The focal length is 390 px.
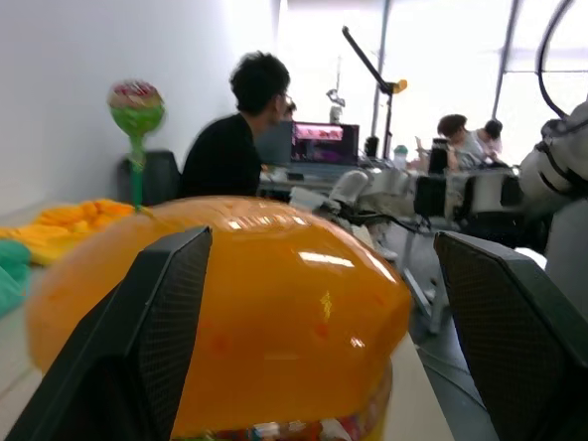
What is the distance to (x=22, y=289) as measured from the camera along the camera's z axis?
0.46 metres

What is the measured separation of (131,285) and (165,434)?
2.7cm

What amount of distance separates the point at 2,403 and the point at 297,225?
333 mm

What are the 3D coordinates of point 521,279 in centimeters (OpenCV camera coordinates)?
(4.1, 1.1, 7.0)

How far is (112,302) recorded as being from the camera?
2.54 inches

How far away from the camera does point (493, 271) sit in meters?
0.08

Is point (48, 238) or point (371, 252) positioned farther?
point (48, 238)

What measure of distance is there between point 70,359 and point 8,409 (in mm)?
356

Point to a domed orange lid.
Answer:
[227,296]

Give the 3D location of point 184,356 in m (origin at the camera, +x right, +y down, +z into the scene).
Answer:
(-0.022, 0.028, 0.080)

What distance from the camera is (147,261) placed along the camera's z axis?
7.4cm

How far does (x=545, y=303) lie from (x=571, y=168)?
0.35 metres

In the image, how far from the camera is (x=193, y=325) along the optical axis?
0.09 m

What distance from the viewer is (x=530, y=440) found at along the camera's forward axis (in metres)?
0.07

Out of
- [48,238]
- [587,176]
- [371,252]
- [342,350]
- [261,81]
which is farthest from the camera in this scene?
[261,81]

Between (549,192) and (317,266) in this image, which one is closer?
(317,266)

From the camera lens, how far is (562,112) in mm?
375

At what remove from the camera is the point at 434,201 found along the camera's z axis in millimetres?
439
